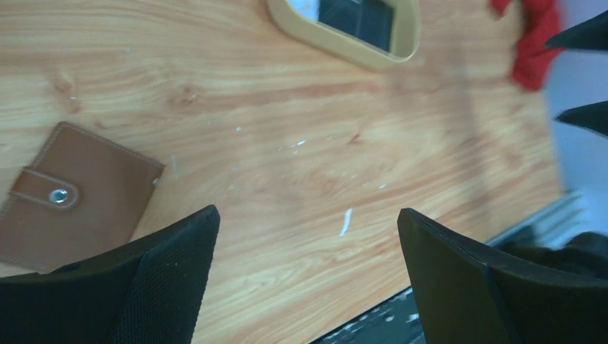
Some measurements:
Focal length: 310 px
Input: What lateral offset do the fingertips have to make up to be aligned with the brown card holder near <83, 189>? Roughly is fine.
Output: 172 mm left
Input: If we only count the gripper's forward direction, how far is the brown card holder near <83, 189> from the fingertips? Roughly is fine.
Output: 56 mm
